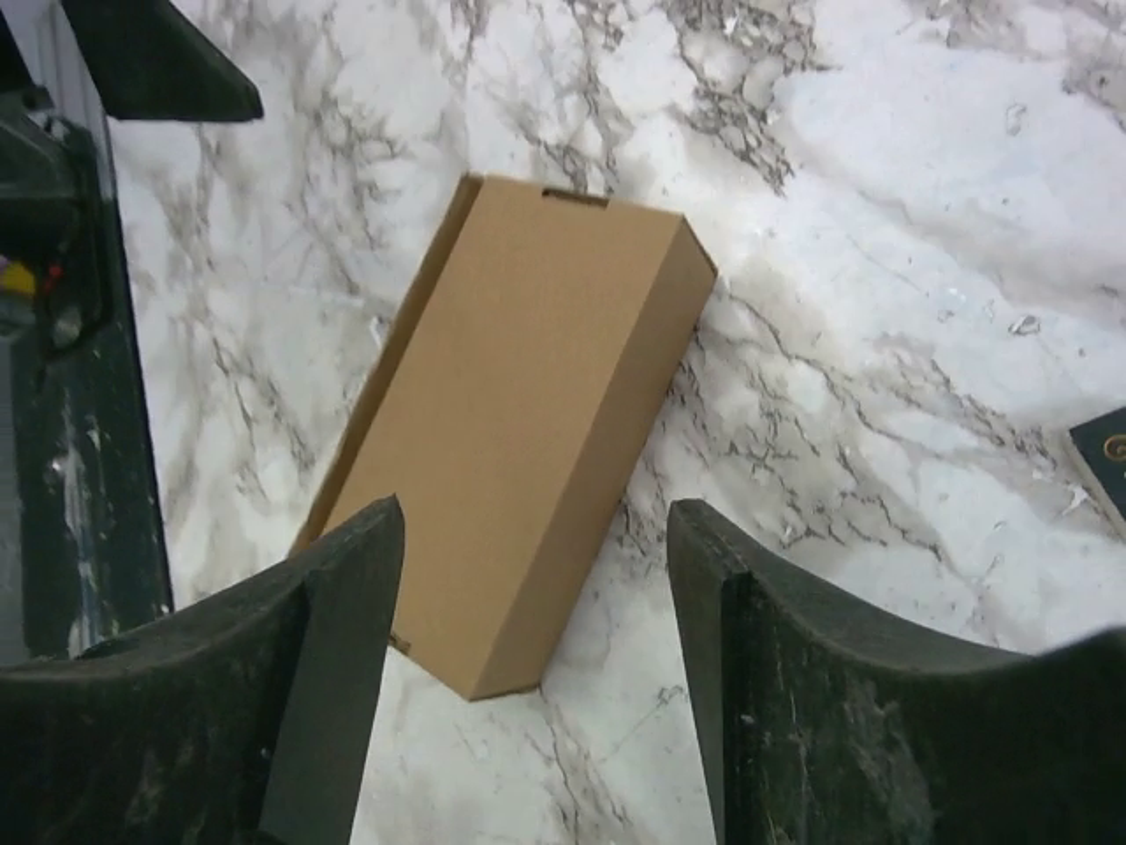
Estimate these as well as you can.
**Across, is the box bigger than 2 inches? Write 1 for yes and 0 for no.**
1

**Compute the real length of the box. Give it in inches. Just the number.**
7

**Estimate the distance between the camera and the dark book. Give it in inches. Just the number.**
8

